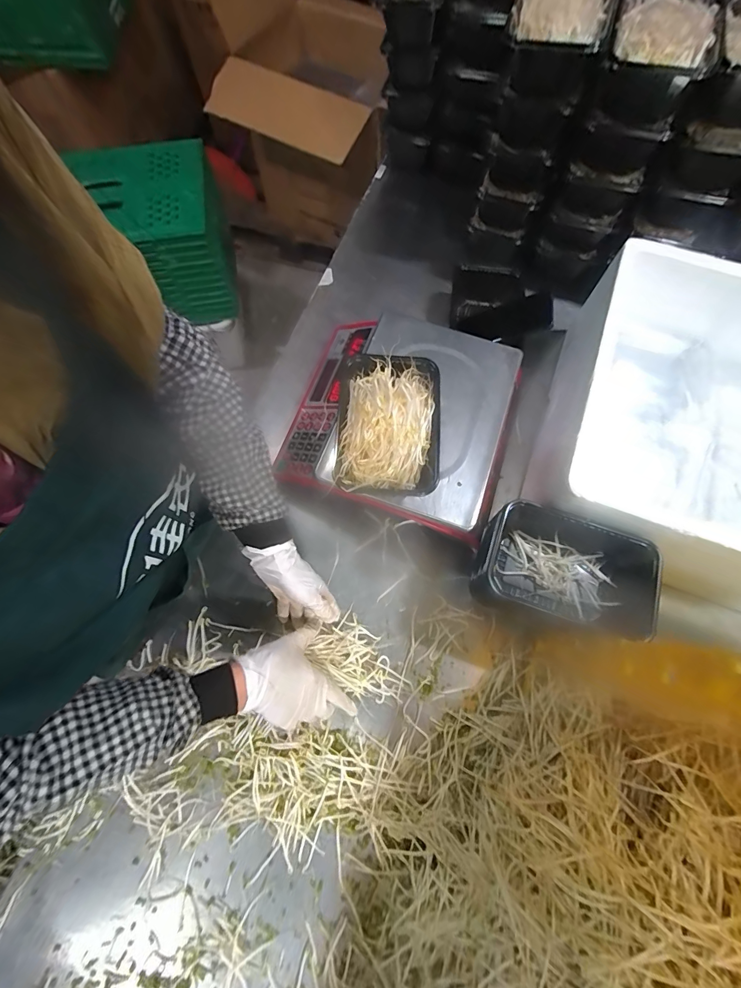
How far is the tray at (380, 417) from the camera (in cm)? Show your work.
Opposite edges: (386, 356), (386, 492)
Actual size ≈ 16.8 cm
Apparent size = 492 - 356 = 136 px
Focal length ≈ 390 px
Depth = focal length · actual size / apparent size = 390 · 16.8 / 136 = 48.2 cm
